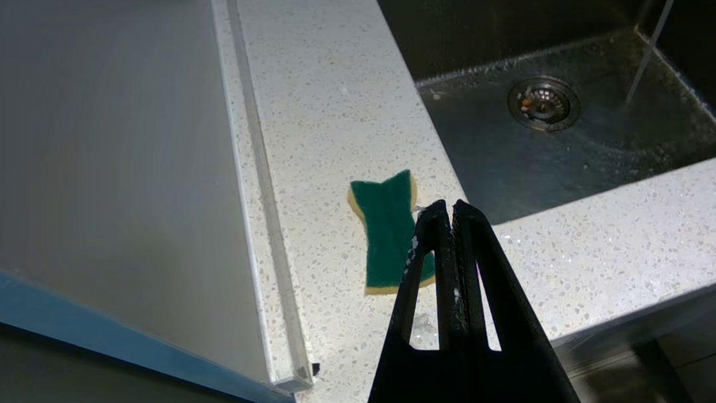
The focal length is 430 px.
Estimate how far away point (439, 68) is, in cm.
72.6
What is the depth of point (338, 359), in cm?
29.7
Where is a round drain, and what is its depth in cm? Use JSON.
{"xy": [543, 101], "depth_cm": 71.1}
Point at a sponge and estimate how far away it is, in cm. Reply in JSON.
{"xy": [382, 202], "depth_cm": 35.1}
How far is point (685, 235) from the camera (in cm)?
34.0
